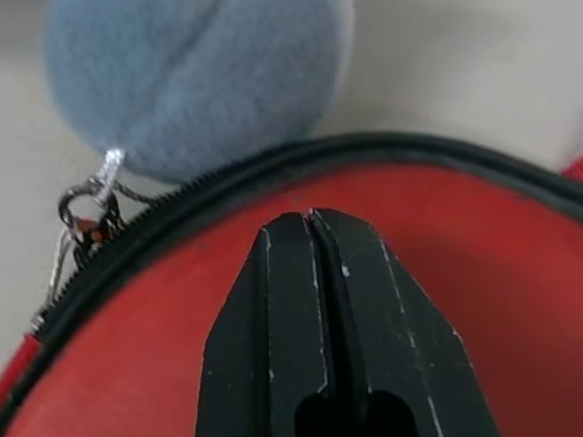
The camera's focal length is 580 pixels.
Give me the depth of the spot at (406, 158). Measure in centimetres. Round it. approximately 13 cm
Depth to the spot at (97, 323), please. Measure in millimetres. approximately 120 mm
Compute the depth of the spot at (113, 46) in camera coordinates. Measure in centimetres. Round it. approximately 12 cm
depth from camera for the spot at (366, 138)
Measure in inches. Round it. approximately 5 in
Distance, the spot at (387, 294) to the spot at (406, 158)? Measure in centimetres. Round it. approximately 7 cm
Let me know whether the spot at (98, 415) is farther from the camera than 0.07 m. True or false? true
